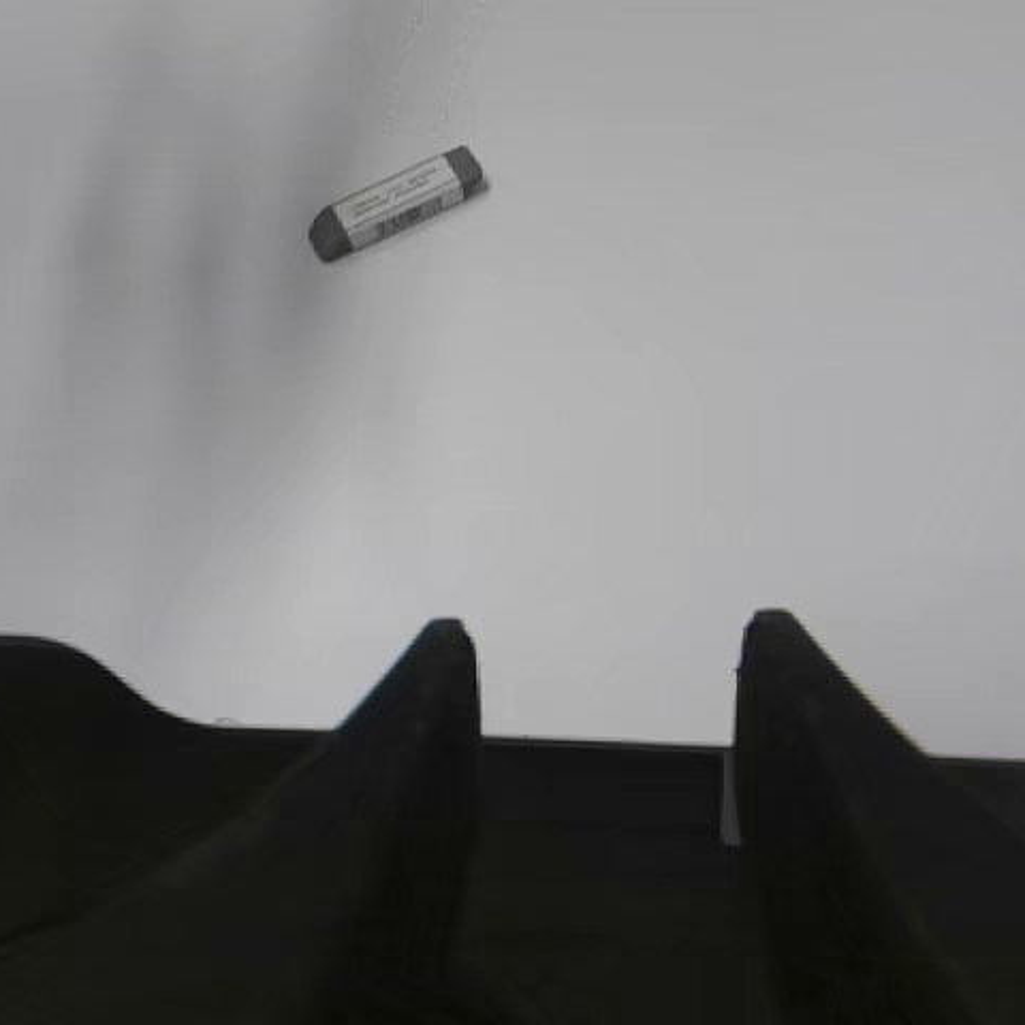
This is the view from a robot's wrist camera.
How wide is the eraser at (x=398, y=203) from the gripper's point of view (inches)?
0.7 inches
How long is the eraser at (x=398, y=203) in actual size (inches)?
2.6 inches
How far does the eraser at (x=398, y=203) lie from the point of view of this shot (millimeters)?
369 millimeters
